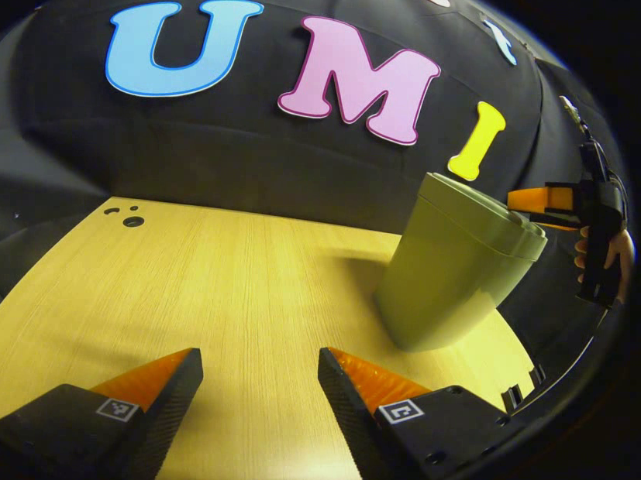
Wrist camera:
Guess how far the surface at <105, 106> is from the lens. In inches, please. Tell me briefly.
12.5in, roughly.
Pick the farther one: the surface at <218, 417> or the surface at <377, 182>. Answer in a sentence.
My answer is the surface at <377, 182>.
Camera distance of the surface at <201, 269>? In inches, please. Tell me briefly.
Estimated at 16.2in.
